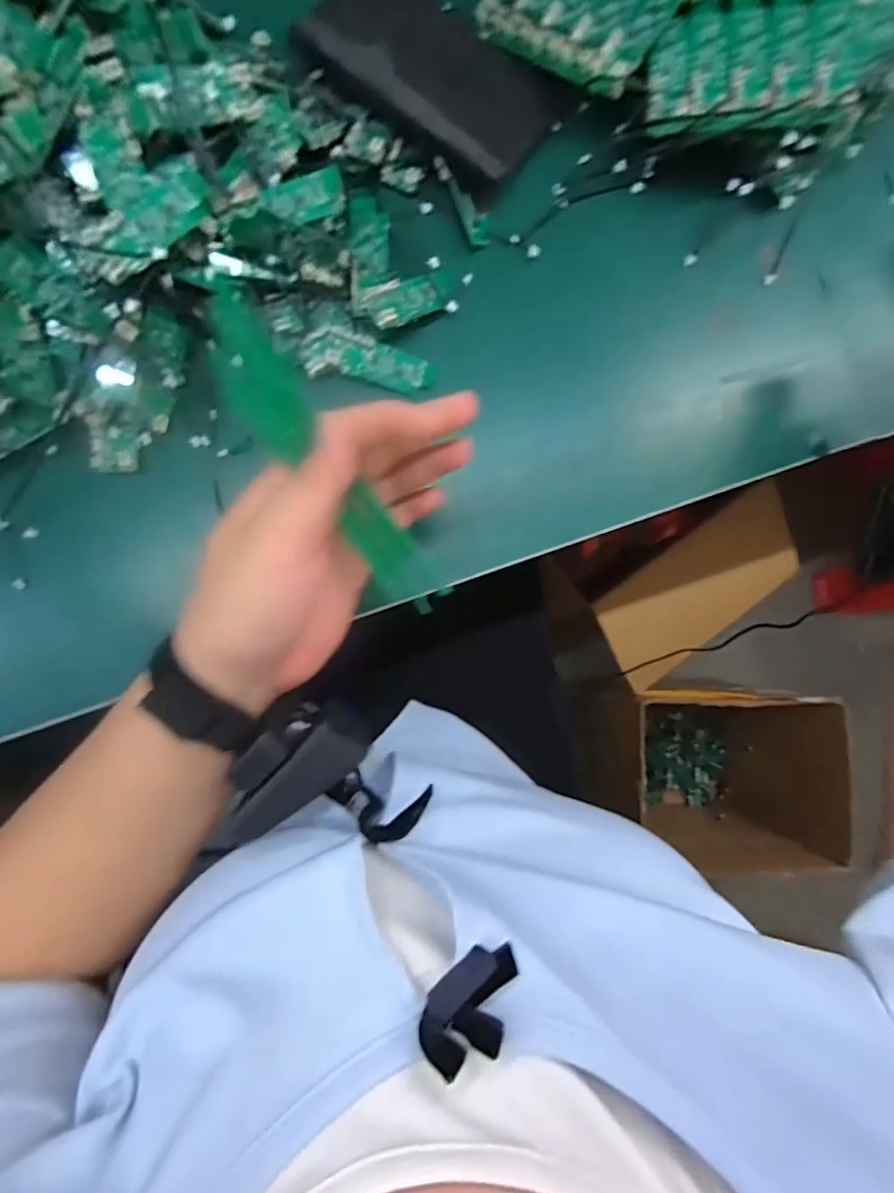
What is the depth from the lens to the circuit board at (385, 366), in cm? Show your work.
Opposite edges: (341, 355), (430, 384)
True span parallel to the image plane ≈ 5.9 cm
Apparent span = √((430 − 341)² + (384 − 355)²) = 94 px
Focal length ≈ 540 px
Distance = focal length × true span / apparent span = 540 × 5.9 / 94 = 33.9 cm
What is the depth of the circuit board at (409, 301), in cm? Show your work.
Opposite edges: (359, 314), (448, 286)
True span parallel to the image plane ≈ 5.7 cm
Apparent span = √((448 − 359)² + (314 − 286)²) = 93 px
Distance = focal length × true span / apparent span = 540 × 5.7 / 93 = 33.1 cm
